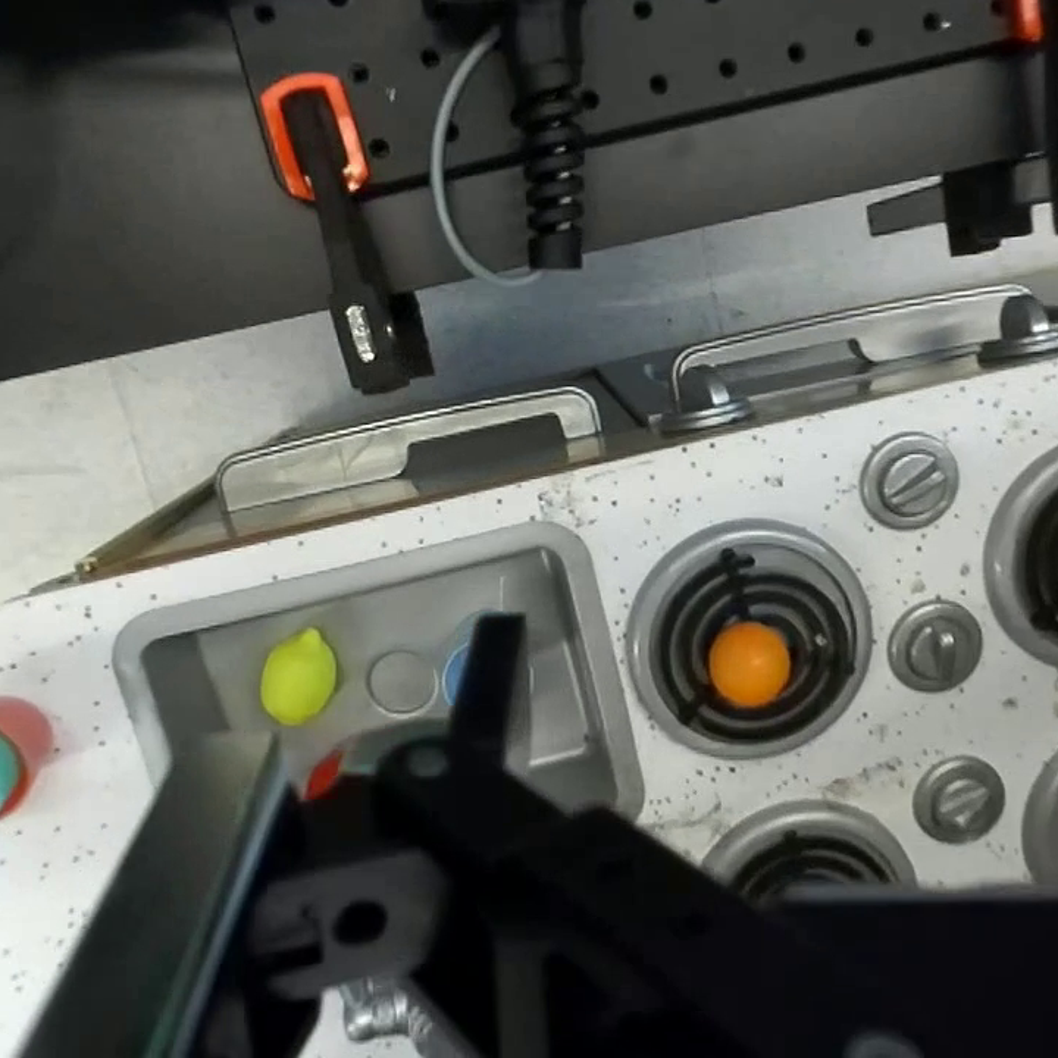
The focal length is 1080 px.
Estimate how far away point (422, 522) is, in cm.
56.2
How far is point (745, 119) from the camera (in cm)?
39.8
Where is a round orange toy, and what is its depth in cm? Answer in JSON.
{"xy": [751, 663], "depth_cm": 56.8}
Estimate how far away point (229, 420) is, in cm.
109.6
